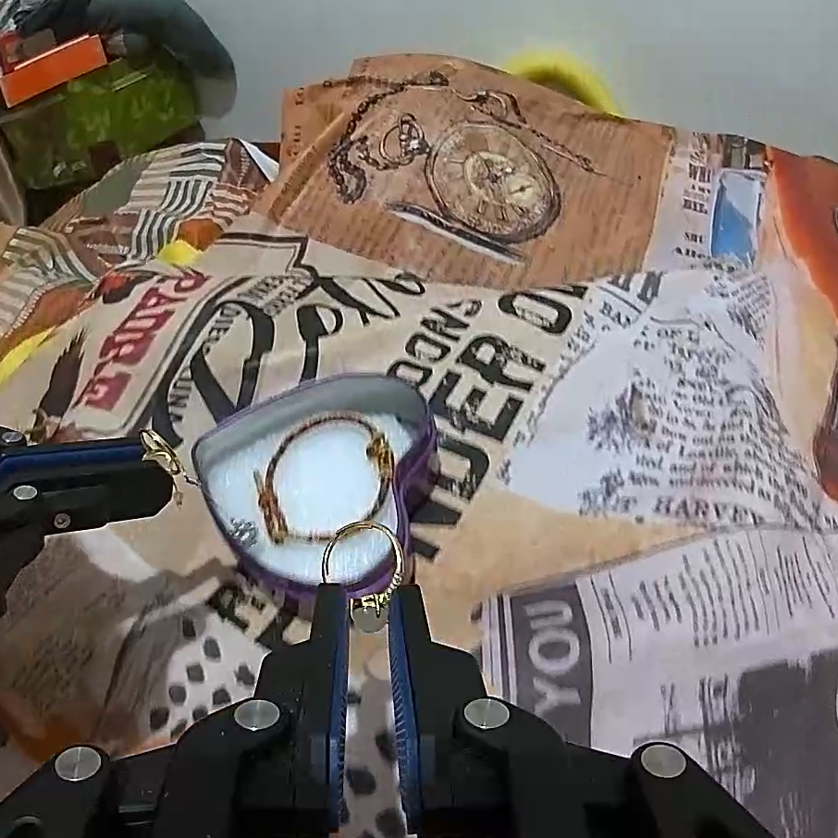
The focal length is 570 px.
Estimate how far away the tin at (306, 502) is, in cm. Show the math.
Actual size ≈ 9.2 cm
Endpoints: (223, 538), (436, 446)
Size in the image = √((436 - 223)² + (538 - 446)²) = 232 px
Depth = focal length · actual size / size in the image = 570 · 9.2 / 232 = 22.6 cm
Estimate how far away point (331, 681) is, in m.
0.088
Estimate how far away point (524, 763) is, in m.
0.067
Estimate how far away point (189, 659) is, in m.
0.208
